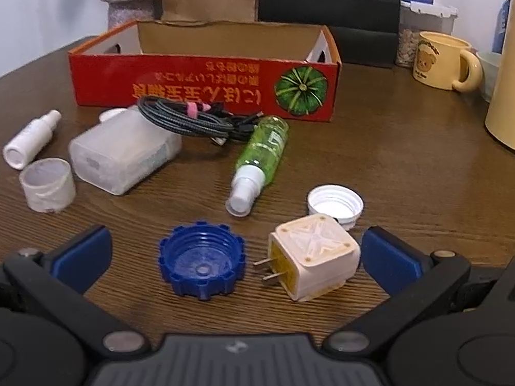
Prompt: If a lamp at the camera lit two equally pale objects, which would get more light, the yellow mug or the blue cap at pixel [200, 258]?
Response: the blue cap

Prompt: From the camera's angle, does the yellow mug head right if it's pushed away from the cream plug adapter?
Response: yes

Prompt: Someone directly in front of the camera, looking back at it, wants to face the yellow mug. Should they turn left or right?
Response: left

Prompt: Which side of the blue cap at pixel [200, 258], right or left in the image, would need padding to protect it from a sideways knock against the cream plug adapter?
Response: right

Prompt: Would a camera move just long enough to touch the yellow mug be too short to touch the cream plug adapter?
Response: no

